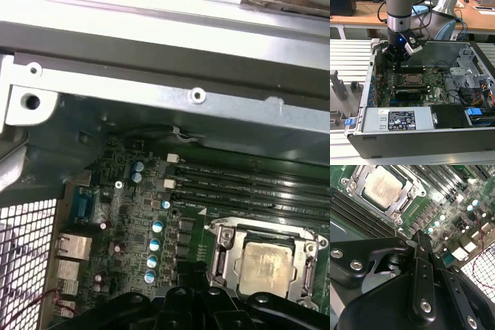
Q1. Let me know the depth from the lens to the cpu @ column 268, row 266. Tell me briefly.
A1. I'd say 8.5 inches.

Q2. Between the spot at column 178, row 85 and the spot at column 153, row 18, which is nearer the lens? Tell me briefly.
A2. The spot at column 178, row 85, it seems.

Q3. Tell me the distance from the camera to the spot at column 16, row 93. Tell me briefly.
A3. That's 3.3 inches.

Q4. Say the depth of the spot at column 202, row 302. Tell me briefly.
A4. 4.2 inches from the camera.

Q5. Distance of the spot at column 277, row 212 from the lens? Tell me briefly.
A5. It's roughly 8.8 inches from the lens.

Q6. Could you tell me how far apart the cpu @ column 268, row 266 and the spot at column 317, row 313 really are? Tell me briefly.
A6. Around 5.0 inches.

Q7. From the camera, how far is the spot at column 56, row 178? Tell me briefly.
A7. Close to 5.9 inches.

